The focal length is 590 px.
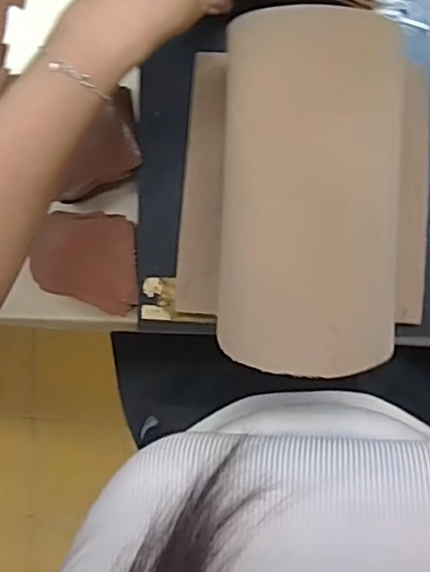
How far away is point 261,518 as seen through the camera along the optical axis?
261 millimetres

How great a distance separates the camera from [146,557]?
25.0 centimetres

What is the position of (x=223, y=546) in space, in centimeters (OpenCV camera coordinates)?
(0.4, 9.6, 24.9)

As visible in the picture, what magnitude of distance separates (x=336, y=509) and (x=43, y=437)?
3.800 feet

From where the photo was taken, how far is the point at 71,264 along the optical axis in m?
0.43

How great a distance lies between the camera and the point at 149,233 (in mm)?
435

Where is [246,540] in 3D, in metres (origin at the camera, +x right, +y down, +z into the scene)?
(0.013, 0.095, 0.253)

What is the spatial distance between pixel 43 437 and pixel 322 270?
114.6cm

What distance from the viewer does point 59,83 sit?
0.30 m

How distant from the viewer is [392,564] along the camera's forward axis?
244mm

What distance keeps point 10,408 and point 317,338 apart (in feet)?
3.65

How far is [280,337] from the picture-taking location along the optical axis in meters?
0.31

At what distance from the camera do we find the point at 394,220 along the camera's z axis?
1.129 ft

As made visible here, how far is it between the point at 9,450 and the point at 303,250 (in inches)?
44.54

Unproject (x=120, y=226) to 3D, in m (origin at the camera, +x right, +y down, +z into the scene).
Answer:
(-0.069, -0.047, 0.436)

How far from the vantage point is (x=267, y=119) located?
0.984 ft

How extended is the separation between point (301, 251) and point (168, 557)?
0.472 ft
